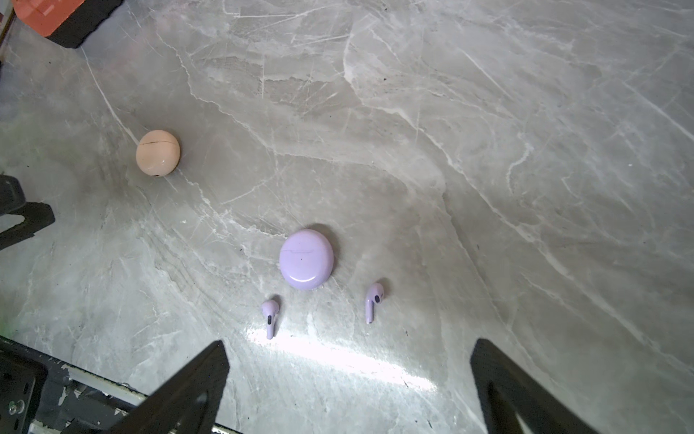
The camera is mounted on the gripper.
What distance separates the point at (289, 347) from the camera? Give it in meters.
0.221 meters
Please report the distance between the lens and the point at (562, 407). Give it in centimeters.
6.2 centimeters
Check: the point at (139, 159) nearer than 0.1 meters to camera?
No
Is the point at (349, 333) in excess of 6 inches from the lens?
Yes
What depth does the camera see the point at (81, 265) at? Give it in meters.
0.294 meters
